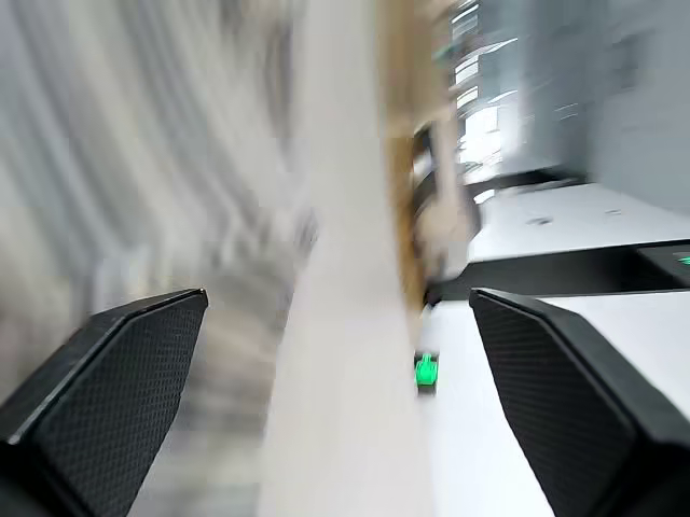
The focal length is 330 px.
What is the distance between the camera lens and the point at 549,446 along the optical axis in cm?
6.6

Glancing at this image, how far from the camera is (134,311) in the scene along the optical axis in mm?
69

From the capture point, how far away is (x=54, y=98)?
0.084 m

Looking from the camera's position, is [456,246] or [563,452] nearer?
[563,452]

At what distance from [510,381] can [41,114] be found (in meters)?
0.134

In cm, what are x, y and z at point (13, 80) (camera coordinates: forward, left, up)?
(7.5, 7.9, 4.7)

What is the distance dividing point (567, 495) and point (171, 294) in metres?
0.098

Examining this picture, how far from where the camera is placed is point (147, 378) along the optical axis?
7.1 centimetres

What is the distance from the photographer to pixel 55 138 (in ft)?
0.275

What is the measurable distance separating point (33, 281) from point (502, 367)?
0.118 meters

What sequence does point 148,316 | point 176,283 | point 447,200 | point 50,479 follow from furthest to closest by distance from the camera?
point 447,200, point 176,283, point 148,316, point 50,479

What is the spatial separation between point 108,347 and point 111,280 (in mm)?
45

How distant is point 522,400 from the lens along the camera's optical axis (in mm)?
75

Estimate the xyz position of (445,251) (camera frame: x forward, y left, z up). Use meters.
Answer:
(0.507, -0.160, 0.042)

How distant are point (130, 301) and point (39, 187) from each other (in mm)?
37

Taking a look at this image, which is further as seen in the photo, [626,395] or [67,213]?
[67,213]

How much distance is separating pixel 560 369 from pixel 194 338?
0.290 feet

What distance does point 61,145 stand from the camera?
0.085 m

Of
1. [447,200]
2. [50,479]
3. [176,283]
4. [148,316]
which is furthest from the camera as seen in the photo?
[447,200]

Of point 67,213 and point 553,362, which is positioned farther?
point 67,213

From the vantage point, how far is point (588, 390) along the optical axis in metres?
0.056

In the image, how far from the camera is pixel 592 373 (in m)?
0.056

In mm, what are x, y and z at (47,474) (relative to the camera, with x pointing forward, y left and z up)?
(48, 45, -30)
